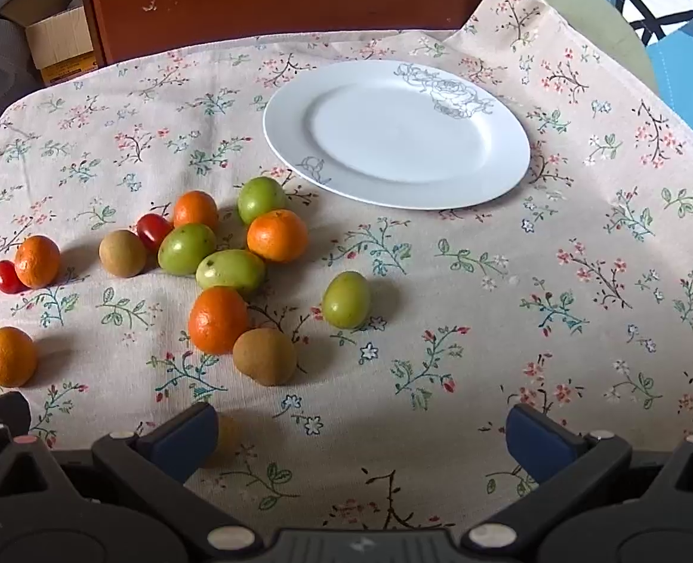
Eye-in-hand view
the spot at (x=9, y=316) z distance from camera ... 22 cm.
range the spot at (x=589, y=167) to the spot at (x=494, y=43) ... 19 cm.
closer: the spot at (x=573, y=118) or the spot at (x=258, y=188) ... The spot at (x=258, y=188).
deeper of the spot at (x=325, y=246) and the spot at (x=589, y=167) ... The spot at (x=589, y=167).
